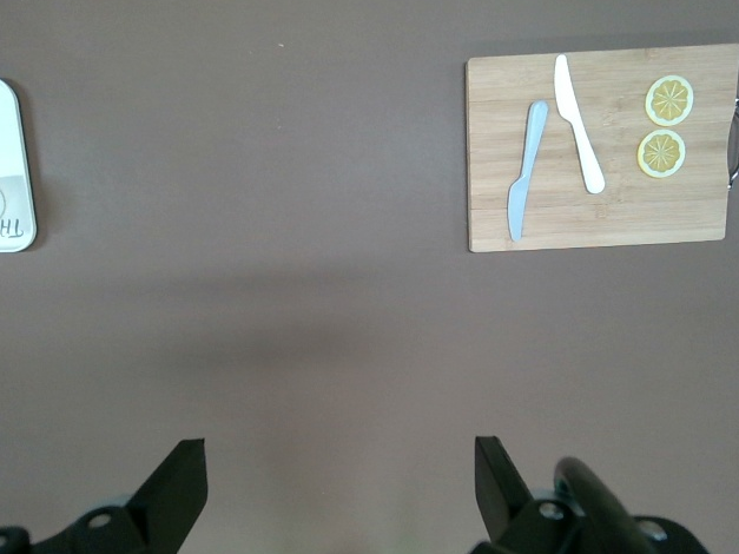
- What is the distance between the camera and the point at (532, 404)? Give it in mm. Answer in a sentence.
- Looking through the camera, the point at (532, 404) is about 637 mm away.
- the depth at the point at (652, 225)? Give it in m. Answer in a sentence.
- The point at (652, 225) is at a depth of 0.589 m.
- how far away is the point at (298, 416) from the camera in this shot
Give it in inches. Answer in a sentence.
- The z-distance from the camera to the point at (298, 416) is 25.3 in.
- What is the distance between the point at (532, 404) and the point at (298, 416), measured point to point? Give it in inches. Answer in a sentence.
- The point at (298, 416) lies at a distance from the point at (532, 404) of about 12.9 in.
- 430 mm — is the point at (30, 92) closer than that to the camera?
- no
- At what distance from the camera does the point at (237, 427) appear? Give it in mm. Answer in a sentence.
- The distance between the lens and the point at (237, 427) is 645 mm.
